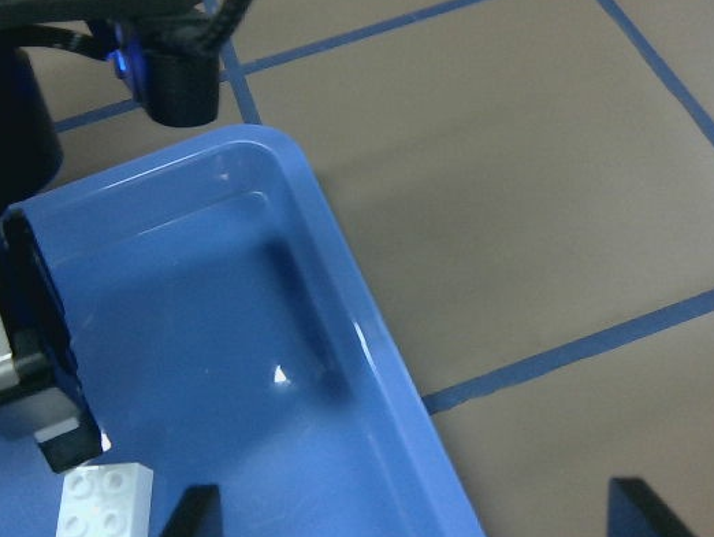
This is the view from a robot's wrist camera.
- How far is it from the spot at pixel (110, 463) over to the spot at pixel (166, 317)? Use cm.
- ~7.4 cm
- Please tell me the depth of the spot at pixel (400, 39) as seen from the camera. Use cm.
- 40.4 cm, roughly.
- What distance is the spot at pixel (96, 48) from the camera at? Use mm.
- It's 210 mm away.
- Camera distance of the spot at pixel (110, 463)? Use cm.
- The depth is 29.3 cm.
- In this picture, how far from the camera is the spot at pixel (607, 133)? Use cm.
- About 35.6 cm.
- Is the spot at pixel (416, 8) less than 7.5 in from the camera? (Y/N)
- N
